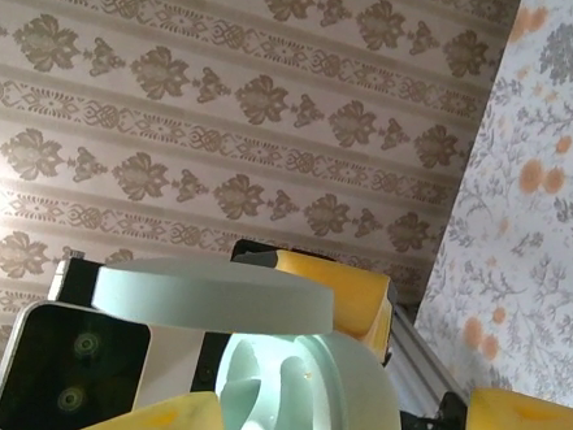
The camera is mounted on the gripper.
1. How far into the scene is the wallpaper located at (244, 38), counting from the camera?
68.2 cm
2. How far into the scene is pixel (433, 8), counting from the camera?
70.1 cm
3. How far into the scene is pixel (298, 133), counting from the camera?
72.9 cm
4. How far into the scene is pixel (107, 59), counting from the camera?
66.9 cm
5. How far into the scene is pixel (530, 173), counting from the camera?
55.5 cm
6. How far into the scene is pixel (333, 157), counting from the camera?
74.6 cm
